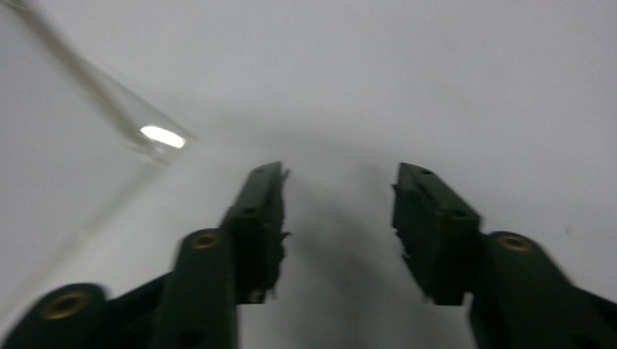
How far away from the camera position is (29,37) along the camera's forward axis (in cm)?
19.0

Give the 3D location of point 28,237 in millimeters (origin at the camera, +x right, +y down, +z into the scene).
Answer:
(-132, 30, 148)

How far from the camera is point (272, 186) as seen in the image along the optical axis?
89 mm

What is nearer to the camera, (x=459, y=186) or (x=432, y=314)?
(x=432, y=314)

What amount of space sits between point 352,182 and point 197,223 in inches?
3.03

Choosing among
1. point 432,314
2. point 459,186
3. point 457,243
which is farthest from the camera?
point 459,186

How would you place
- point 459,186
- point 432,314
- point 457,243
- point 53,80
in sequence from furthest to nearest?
point 53,80, point 459,186, point 432,314, point 457,243

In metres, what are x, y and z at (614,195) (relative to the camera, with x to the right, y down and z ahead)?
(0.145, 0.010, 0.148)

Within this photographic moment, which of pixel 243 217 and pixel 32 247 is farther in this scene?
pixel 32 247

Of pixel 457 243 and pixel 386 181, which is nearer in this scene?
pixel 457 243

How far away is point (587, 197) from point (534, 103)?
0.054m

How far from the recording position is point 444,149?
16.0 centimetres

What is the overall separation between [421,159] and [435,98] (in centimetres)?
3.8

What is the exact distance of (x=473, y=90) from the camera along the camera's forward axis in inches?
6.82

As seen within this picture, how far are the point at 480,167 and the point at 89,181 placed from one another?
19.6 cm

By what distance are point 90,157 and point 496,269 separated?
18.2 cm

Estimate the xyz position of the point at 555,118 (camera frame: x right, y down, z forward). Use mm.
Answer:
(130, -29, 165)

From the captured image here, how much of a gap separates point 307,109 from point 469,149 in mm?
85

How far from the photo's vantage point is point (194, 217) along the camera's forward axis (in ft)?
0.493

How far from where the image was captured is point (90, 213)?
152 millimetres

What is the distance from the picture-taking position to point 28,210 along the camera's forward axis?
153mm

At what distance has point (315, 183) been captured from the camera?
15.6 centimetres

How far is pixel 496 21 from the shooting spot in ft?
0.637
